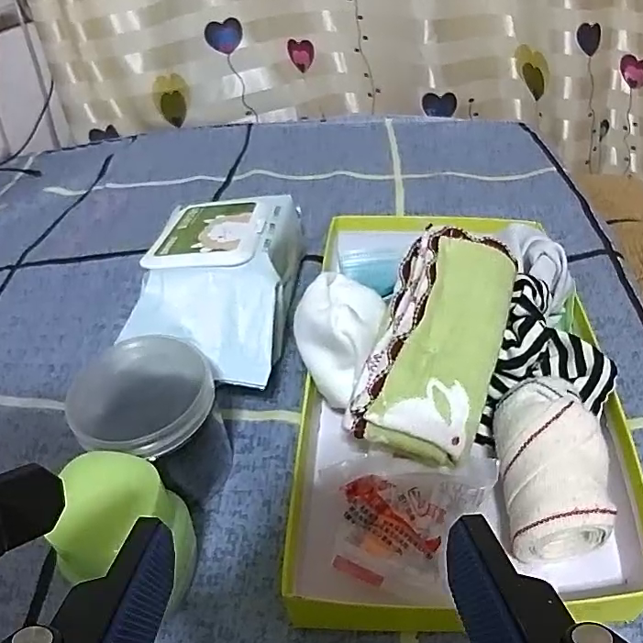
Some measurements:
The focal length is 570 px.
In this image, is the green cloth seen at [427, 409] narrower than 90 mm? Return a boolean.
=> True
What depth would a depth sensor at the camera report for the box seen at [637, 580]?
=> Approx. 200 mm.
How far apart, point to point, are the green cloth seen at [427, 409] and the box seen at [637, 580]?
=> Approx. 120 mm.
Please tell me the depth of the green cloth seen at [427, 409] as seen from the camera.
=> Approx. 227 mm.
